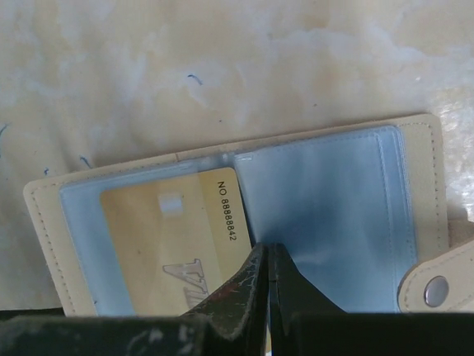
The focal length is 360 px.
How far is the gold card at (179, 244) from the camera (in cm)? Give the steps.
Actual size ≈ 5.5 cm
Edge pixels: (118, 257), (248, 231)
Apparent size = √((248 - 118)² + (257 - 231)²) = 133 px
Depth = focal length × actual size / apparent size = 360 × 5.5 / 133 = 14.9 cm
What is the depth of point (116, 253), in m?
0.145
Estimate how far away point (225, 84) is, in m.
0.140
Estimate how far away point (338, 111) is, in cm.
13.4
